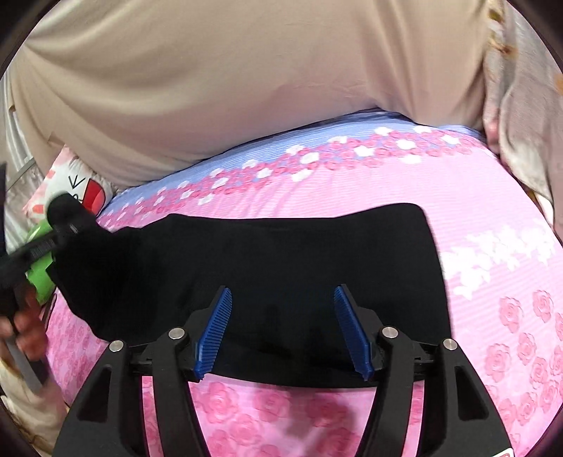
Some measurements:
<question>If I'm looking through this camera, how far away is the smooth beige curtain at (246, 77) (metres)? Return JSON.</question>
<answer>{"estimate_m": 0.364}</answer>
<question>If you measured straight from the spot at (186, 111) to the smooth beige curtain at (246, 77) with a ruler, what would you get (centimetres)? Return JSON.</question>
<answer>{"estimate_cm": 16.6}</answer>
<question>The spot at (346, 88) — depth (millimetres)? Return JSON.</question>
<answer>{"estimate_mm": 365}</answer>
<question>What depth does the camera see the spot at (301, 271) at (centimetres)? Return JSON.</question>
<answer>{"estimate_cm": 21.0}</answer>
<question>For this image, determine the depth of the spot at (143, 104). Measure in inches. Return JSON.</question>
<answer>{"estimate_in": 15.0}</answer>
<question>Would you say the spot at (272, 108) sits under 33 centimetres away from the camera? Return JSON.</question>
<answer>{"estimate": false}</answer>
